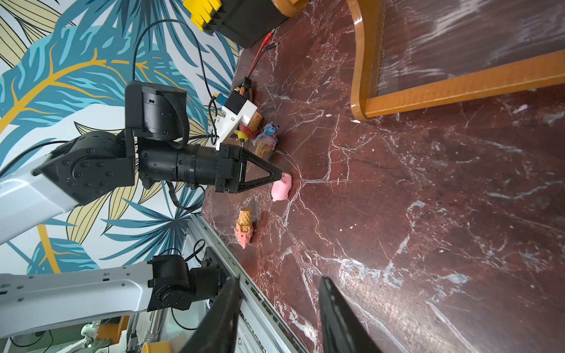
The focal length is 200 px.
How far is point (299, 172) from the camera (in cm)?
33.5
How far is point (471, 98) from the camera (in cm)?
16.9
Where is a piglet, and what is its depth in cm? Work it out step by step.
Position in the image: (281, 185)
Opposite edges: (277, 200), (285, 173)
Size in the image = sqrt((285 - 277)^2 + (200 - 173)^2) = 28 px
Real size ≈ 4.7 cm
Depth = focal length * real size / size in the image = 200 * 4.7 / 28 = 33.6 cm
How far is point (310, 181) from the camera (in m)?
0.315
